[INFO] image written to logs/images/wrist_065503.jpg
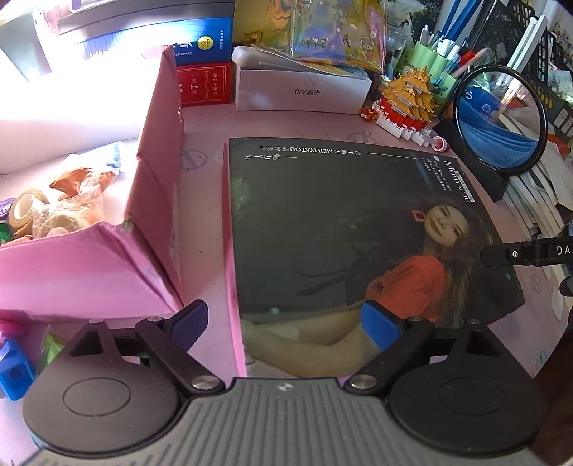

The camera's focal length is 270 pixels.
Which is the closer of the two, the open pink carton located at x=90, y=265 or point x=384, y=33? The open pink carton located at x=90, y=265.
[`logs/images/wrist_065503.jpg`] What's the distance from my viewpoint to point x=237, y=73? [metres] 0.274 meters.
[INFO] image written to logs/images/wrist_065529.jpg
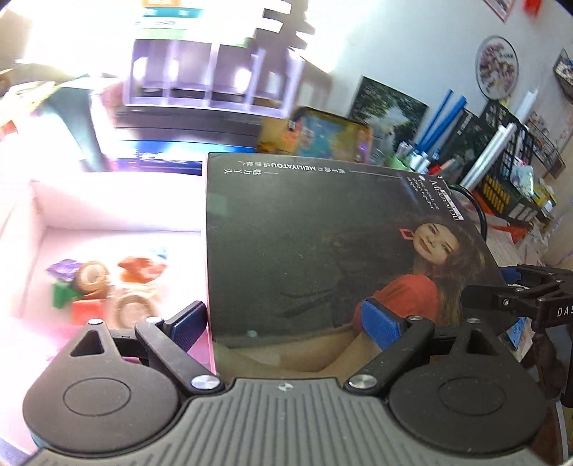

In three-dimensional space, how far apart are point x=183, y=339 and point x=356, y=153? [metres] 0.451 meters.
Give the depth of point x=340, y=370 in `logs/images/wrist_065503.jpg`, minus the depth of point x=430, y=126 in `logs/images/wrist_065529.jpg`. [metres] -0.359 meters.
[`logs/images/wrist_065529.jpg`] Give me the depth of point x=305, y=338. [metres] 0.136 meters.
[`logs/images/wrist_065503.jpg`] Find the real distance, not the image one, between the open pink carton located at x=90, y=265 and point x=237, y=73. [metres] 0.277 meters.
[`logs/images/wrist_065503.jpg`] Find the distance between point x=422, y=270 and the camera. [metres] 0.188 meters.
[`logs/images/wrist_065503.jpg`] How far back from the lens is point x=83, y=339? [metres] 0.070 meters.
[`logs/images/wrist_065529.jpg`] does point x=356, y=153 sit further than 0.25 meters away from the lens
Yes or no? Yes.
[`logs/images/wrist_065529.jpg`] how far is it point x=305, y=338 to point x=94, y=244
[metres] 0.348 meters.
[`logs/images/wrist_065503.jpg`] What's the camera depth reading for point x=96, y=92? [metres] 0.188 meters.
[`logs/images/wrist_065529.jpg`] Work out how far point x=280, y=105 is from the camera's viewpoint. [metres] 0.413 meters.
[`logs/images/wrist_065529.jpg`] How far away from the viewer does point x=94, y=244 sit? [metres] 0.322 meters.
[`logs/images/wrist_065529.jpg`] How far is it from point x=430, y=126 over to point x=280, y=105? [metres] 0.349 meters.
